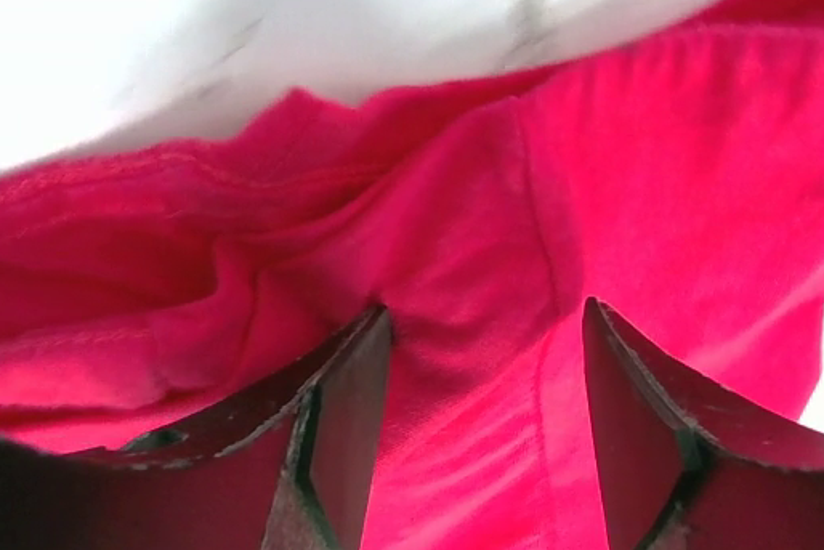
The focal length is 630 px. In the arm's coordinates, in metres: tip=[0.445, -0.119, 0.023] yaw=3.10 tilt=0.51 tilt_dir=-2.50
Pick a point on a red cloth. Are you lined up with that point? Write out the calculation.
Red cloth: at (691, 175)
Where the gripper would land: (480, 318)
Gap right in the picture: about 0.060 m
Gap up in the picture: about 0.025 m
Picture right, in the arm's axes = (cos(yaw), sin(yaw)) = (cos(3.10), sin(3.10)) = (-0.999, 0.042)
Picture up, in the arm's axes = (-sin(yaw), cos(yaw)) = (-0.042, -0.999)
Move = gap right * picture right + gap up * picture up = 0.060 * (-0.999, 0.042) + 0.025 * (-0.042, -0.999) = (-0.061, -0.022) m
Target = tip + move = (0.445, -0.119) + (-0.061, -0.022) = (0.384, -0.141) m
Distance to move = sqrt((-0.061)^2 + (-0.022)^2) = 0.065 m
Lined up (within 0.02 m)? 0.065 >= 0.02, so no
